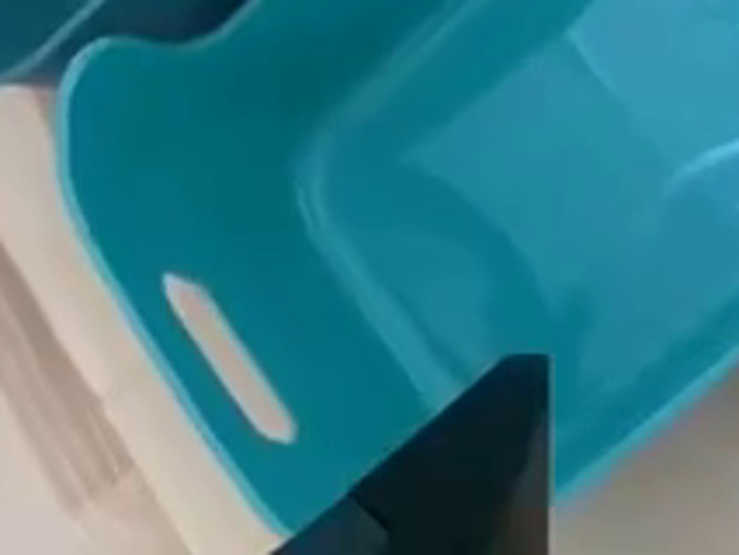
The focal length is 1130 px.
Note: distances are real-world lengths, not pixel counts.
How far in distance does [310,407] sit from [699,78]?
12.4 cm

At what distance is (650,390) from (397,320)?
0.07 meters

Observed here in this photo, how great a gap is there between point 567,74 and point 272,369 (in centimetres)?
10.6

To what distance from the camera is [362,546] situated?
68 millimetres

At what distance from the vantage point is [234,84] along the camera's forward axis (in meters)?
0.29

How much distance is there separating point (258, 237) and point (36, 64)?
0.221 ft

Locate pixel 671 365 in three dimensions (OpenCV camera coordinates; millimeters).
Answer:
(73, 21, 265)

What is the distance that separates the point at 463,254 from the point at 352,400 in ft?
0.17

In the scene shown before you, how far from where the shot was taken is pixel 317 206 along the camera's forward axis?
31.6 centimetres

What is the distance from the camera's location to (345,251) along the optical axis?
0.31 metres

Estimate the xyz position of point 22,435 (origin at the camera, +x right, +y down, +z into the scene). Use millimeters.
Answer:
(-101, 46, 360)

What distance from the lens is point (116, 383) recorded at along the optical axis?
347 millimetres

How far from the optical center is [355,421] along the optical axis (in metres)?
0.27

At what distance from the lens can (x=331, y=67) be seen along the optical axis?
30.3 centimetres

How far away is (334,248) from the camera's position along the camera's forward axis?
31.2 centimetres

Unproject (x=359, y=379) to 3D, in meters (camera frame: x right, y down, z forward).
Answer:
(-0.001, 0.025, 0.281)

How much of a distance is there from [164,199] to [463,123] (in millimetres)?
79

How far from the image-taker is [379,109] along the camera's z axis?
1.021 ft
